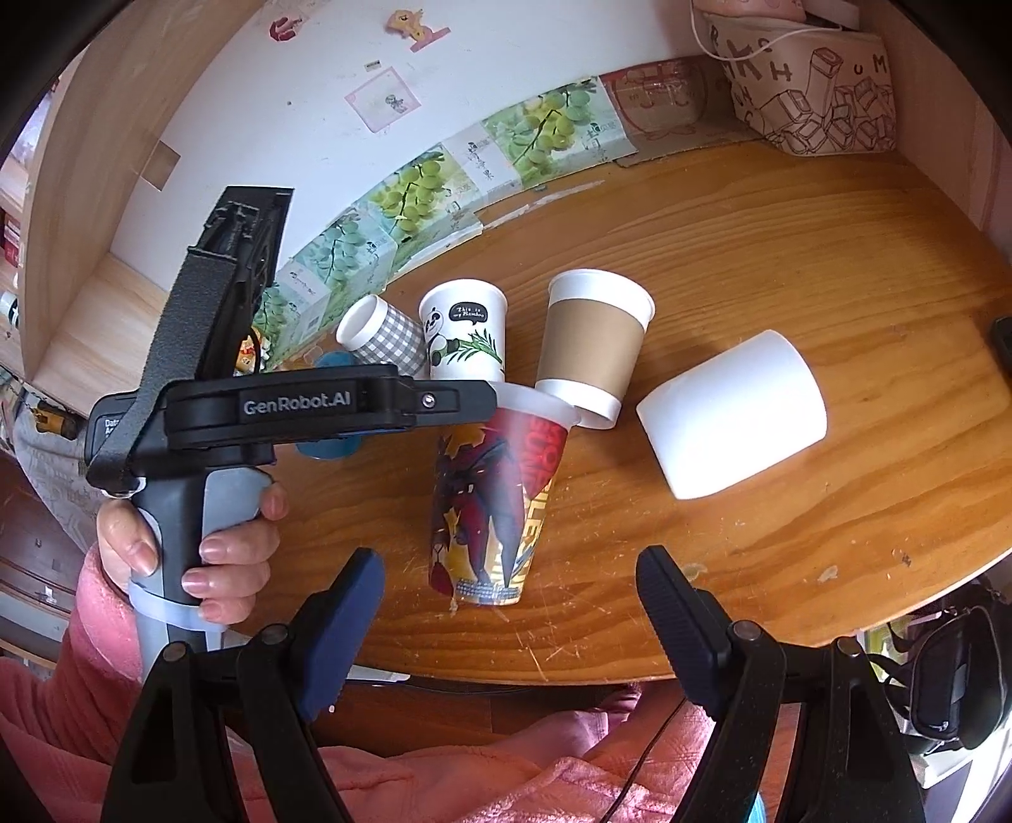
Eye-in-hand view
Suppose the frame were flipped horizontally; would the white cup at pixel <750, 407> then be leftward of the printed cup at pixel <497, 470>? Yes.
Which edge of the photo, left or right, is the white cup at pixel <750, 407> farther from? Left.
